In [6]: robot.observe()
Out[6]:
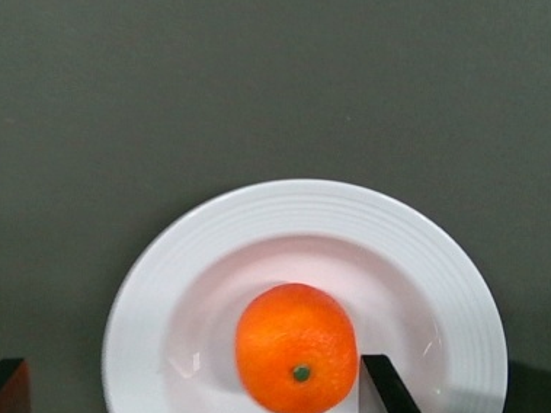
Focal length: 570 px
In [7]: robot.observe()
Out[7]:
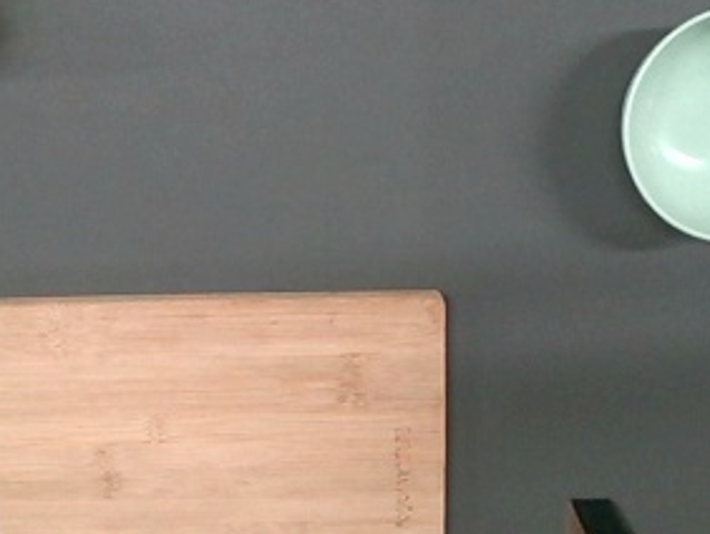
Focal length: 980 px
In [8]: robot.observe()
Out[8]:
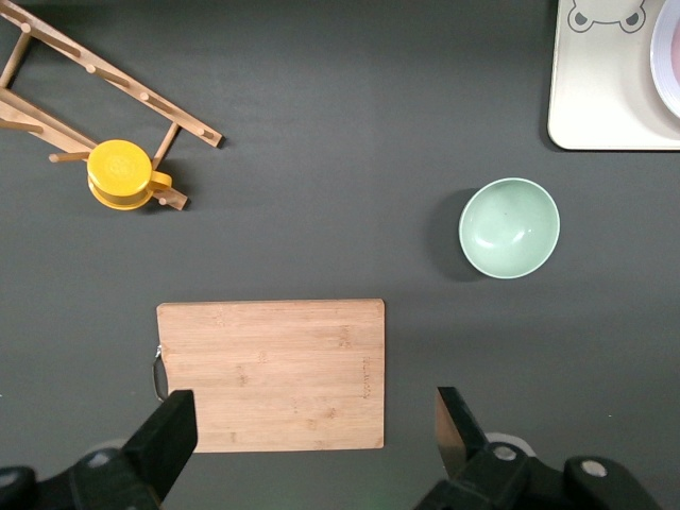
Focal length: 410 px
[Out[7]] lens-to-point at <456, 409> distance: 63.4 cm.
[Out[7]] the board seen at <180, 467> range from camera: 62.3 cm.
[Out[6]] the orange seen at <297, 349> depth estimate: 27.8 cm.
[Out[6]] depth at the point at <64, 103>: 31.3 cm.
